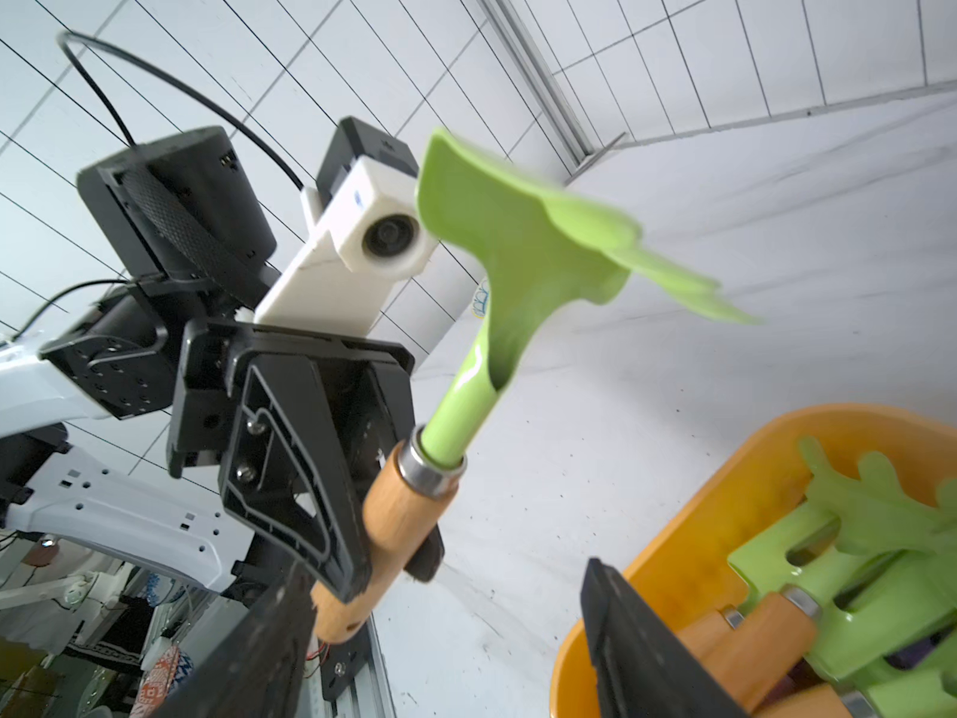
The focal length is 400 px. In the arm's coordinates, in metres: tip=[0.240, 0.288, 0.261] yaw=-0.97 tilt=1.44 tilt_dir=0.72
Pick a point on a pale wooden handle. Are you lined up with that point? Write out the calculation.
Pale wooden handle: pixel (762, 649)
Going straight down, the gripper lands: below the picture
Gap right in the picture: about 0.035 m
Gap up in the picture: about 0.034 m
Picture right, in the arm's axes = (cos(yaw), sin(yaw)) = (cos(-0.97), sin(-0.97)) = (0.565, -0.825)
Picture up, in the arm's axes = (-sin(yaw), cos(yaw)) = (0.825, 0.565)
Move = gap right * picture right + gap up * picture up = 0.035 * (0.565, -0.825) + 0.034 * (0.825, 0.565) = (0.048, -0.010) m
Target = tip + move = (0.240, 0.288) + (0.048, -0.010) = (0.288, 0.278) m
Length of the move = sqrt(0.048^2 + (-0.010)^2) = 0.049 m
Lined up (within 0.02 m)? 0.049 >= 0.02, so no
